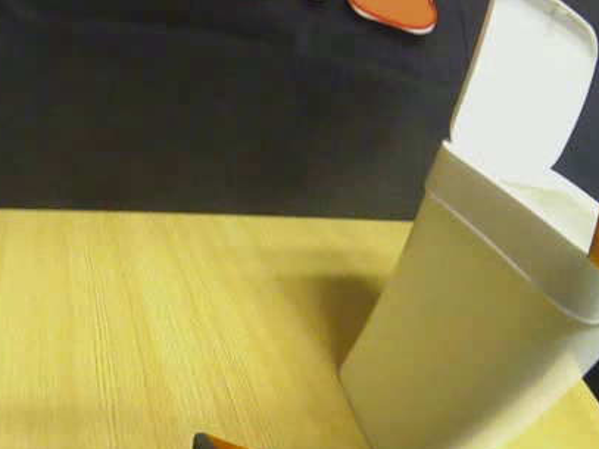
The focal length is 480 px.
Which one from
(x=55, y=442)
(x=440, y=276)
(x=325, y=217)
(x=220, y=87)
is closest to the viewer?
(x=55, y=442)

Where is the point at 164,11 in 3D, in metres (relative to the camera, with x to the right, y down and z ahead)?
(-0.110, -0.237, 0.401)

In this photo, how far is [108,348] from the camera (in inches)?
14.78

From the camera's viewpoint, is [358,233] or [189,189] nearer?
[189,189]

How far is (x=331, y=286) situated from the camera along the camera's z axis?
1.893 ft

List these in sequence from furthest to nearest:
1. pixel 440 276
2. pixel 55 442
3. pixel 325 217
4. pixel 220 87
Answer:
pixel 325 217
pixel 220 87
pixel 440 276
pixel 55 442

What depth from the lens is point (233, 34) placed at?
1.485 ft

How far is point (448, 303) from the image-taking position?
357 millimetres

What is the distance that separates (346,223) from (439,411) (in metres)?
0.405

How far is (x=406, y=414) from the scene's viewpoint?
37.5 cm

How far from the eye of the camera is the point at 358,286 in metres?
0.597

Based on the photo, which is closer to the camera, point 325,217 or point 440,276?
point 440,276

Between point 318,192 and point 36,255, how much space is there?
15.10 inches

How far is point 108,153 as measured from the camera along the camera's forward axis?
1.550 ft

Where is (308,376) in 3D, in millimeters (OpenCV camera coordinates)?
(19, 164, 445)

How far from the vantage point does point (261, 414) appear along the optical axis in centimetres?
38.4

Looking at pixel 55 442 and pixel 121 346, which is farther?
pixel 121 346

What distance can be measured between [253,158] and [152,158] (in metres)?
0.127

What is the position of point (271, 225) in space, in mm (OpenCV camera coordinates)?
(-38, 2, 633)

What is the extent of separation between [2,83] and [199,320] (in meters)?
0.334

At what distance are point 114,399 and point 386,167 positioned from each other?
0.499m

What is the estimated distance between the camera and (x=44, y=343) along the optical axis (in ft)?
1.144

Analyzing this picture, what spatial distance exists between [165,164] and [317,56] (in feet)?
0.755
